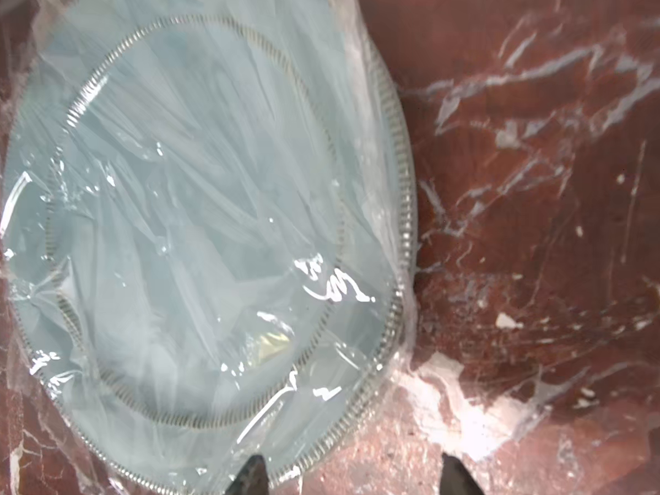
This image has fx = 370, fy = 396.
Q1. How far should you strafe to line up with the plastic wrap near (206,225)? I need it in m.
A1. left by 0.064 m

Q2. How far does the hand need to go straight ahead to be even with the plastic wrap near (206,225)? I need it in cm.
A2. about 8.8 cm

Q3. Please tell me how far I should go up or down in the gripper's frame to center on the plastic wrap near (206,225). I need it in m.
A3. up by 0.028 m

